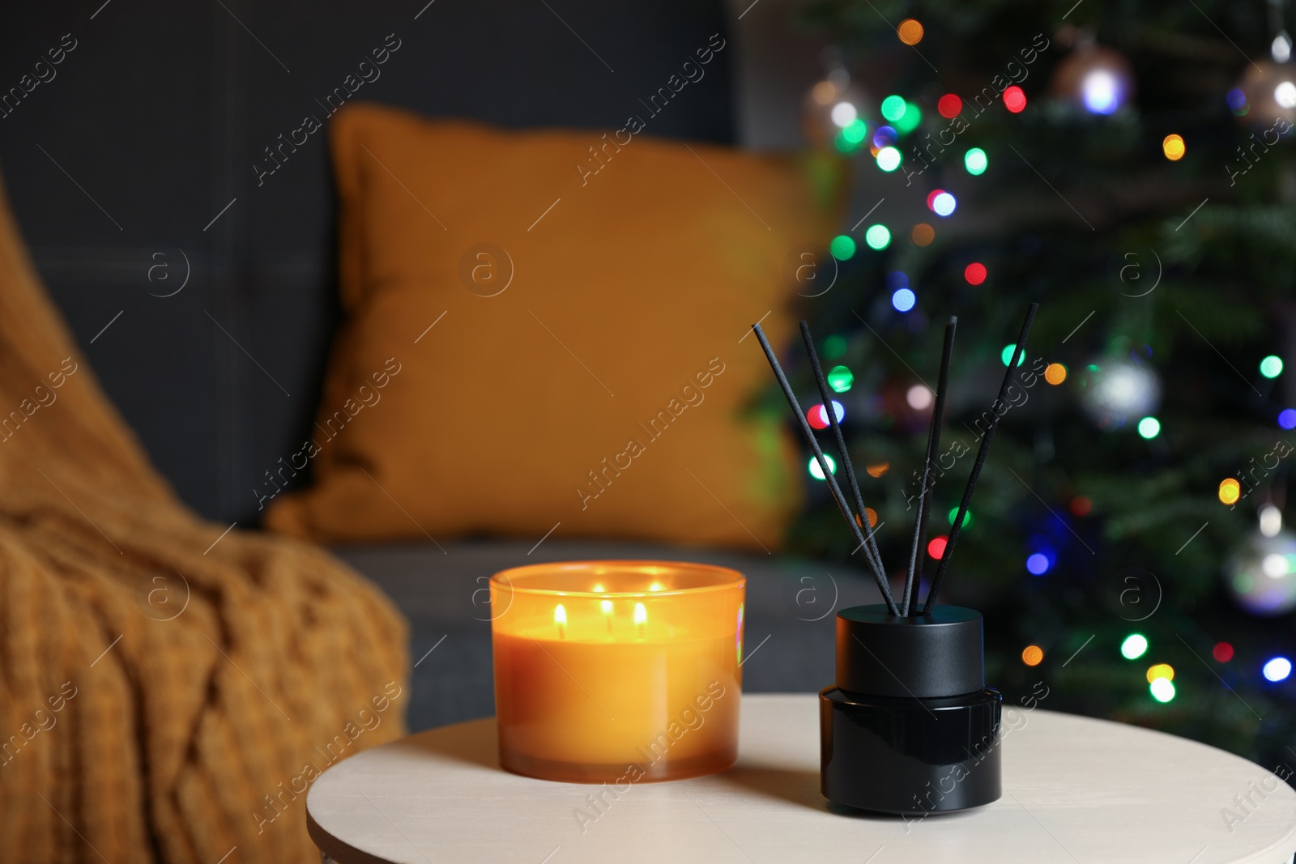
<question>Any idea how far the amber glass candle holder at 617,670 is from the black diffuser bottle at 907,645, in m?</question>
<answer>0.13m</answer>
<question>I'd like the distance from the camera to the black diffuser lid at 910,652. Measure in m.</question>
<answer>0.78m</answer>
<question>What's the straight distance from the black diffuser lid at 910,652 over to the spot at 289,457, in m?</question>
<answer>1.11m</answer>
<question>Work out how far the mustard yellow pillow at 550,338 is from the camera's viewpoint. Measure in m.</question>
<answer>1.65m</answer>
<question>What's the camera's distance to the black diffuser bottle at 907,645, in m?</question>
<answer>0.78m</answer>
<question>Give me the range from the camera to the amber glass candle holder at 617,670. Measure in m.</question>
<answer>0.83m</answer>
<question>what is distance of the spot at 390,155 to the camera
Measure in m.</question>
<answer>1.76m</answer>
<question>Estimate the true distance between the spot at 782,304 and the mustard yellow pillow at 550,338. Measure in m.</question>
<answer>0.21m</answer>
